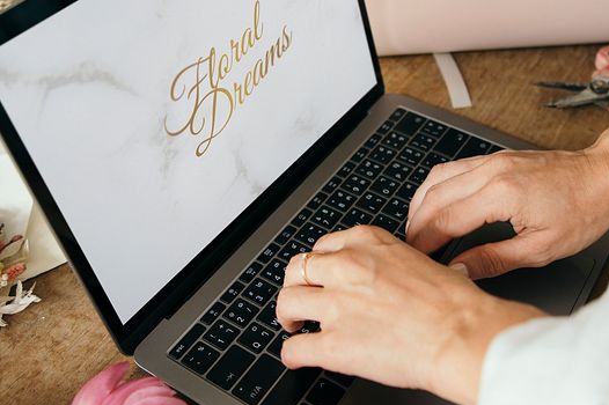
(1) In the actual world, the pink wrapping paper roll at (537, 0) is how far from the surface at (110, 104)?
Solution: 16.9 inches
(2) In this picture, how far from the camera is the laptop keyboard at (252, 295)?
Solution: 24.6 inches
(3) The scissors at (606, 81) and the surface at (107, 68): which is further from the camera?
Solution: the scissors at (606, 81)
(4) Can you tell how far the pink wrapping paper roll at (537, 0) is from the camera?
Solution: 33.1 inches
